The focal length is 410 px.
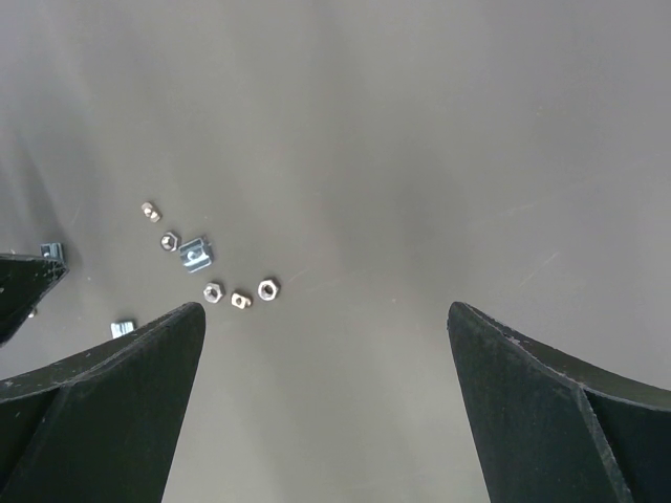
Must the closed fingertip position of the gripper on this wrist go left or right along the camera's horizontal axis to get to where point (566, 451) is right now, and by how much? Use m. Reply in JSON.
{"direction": "right", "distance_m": 0.047}

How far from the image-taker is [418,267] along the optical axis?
9.84 inches

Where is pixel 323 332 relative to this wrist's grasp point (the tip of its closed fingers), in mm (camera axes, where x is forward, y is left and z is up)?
(122, 4, -31)

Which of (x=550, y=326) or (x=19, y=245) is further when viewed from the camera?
(x=19, y=245)

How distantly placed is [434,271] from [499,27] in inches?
5.53

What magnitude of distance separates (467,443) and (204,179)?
243 millimetres

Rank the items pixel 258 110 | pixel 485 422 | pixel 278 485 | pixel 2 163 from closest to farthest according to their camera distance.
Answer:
pixel 485 422, pixel 258 110, pixel 278 485, pixel 2 163

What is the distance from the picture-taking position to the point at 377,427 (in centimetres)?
26.9

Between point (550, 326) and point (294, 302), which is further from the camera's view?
point (294, 302)

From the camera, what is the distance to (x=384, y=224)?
9.93 inches

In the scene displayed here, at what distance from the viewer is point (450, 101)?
23.4 centimetres

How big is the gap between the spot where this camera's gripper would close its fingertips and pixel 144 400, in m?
0.067

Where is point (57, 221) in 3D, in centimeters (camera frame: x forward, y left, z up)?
(31.8, 21.8, 2.6)

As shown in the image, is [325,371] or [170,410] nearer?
[170,410]

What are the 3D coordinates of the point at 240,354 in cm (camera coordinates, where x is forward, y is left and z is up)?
(28.9, 6.7, -7.0)

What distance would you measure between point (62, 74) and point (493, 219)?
321mm

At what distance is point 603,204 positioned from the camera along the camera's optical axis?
0.721 feet

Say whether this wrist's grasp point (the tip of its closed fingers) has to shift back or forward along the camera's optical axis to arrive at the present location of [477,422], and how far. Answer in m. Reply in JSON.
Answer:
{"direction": "back", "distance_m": 0.029}

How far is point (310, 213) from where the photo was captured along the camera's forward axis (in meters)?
0.264

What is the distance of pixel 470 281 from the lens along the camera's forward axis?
0.797ft

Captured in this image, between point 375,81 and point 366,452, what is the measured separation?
0.779 ft

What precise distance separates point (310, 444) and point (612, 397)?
9.83 inches

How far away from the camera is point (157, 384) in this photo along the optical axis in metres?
0.108

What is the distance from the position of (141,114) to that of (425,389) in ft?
0.881

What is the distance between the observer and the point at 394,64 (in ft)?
0.785

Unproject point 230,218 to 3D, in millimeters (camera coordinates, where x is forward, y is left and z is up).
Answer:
(279, 71, 25)

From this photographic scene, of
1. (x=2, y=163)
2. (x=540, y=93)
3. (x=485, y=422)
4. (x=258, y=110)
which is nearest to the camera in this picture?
(x=485, y=422)
